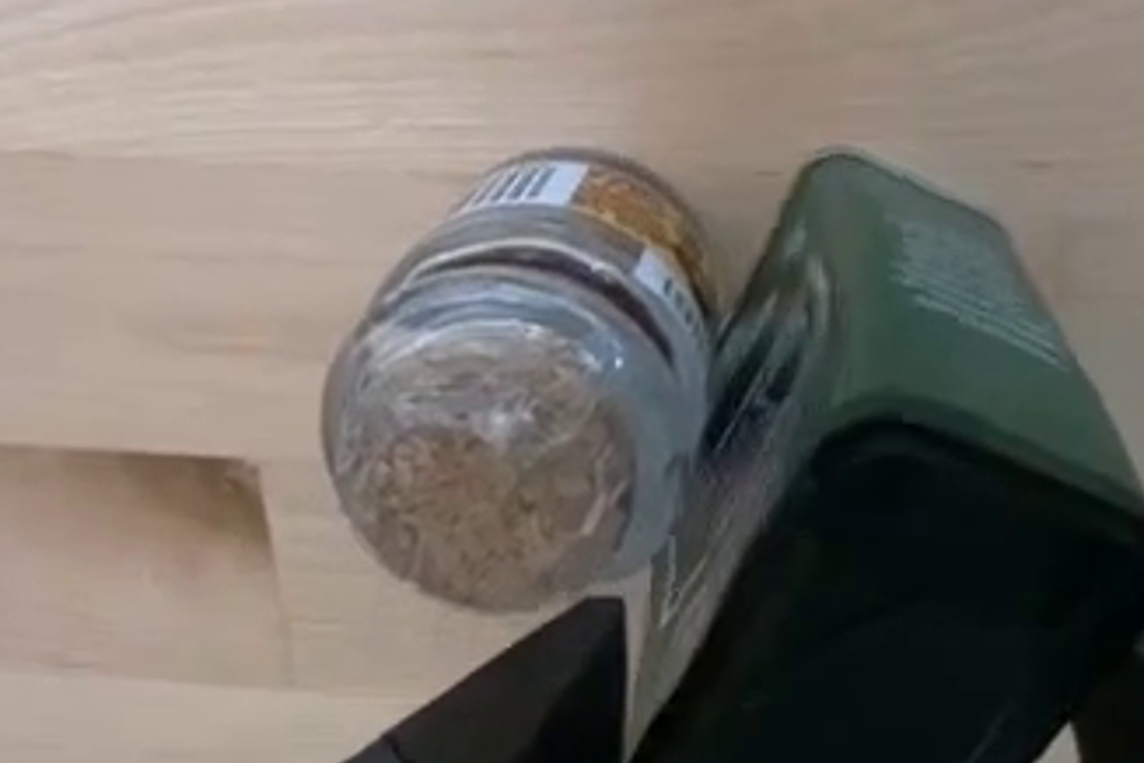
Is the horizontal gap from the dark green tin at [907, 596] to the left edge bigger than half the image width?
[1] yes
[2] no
[1] yes
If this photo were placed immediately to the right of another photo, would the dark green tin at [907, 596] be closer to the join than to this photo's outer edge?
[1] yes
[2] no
[2] no
